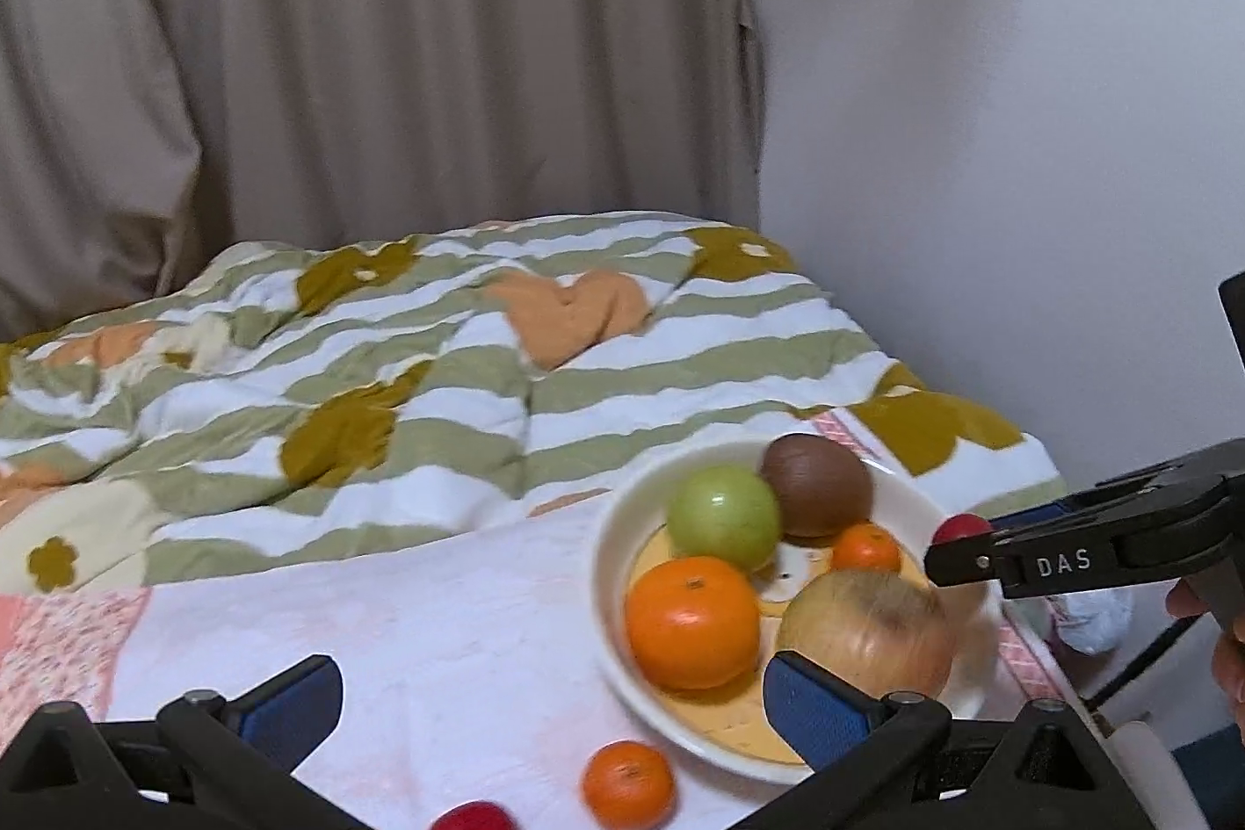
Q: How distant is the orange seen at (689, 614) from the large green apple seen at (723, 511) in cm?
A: approx. 5.9 centimeters
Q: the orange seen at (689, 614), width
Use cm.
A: approx. 5.4 centimeters
